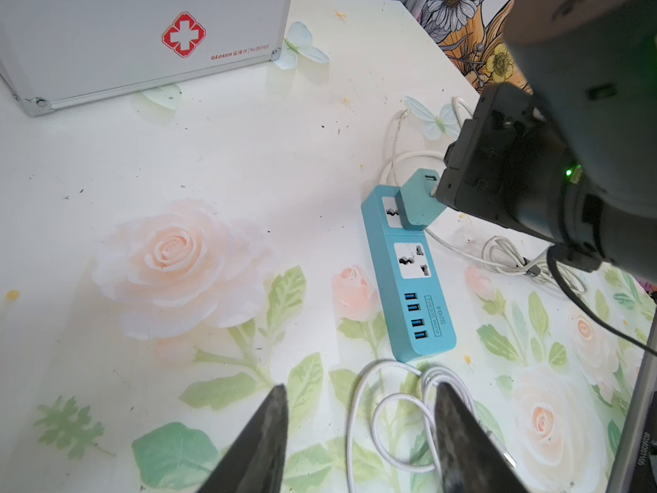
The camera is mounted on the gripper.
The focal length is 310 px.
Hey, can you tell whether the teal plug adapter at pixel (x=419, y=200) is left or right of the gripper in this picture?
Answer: right
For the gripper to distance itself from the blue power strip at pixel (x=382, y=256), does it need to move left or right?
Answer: left
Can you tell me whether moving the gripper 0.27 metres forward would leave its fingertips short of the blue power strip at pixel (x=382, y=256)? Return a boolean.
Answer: false
